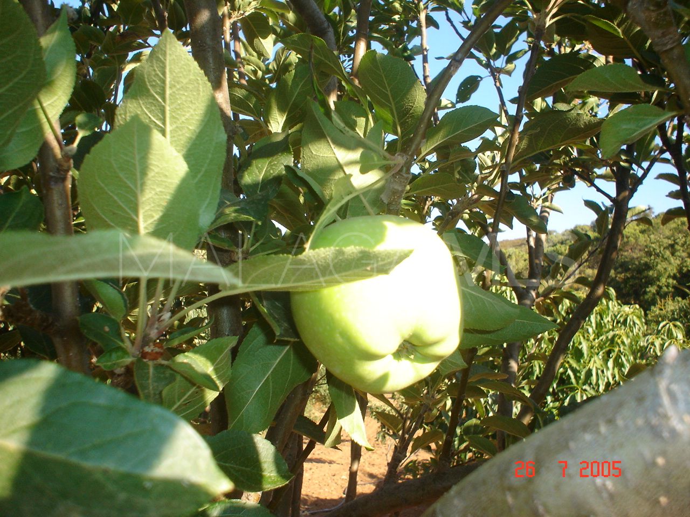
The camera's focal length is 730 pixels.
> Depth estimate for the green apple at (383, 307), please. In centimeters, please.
About 31.5 cm from the camera.
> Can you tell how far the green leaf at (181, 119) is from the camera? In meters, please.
Looks like 0.289 m.
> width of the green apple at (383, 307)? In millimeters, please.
My estimate is 78 mm.
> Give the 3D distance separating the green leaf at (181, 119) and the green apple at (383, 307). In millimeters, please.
Straight line: 115 mm.
